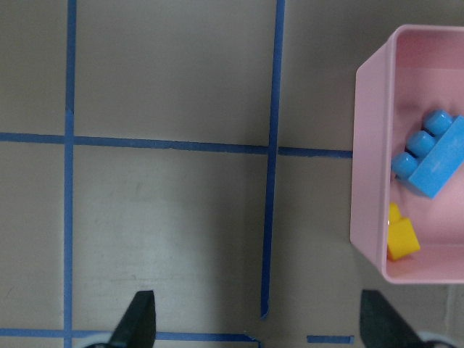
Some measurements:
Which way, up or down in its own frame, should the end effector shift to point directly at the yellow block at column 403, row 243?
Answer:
down
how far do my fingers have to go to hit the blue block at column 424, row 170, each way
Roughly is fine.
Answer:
right by 21 centimetres, then up by 4 centimetres, then forward by 25 centimetres
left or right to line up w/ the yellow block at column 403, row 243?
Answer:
right
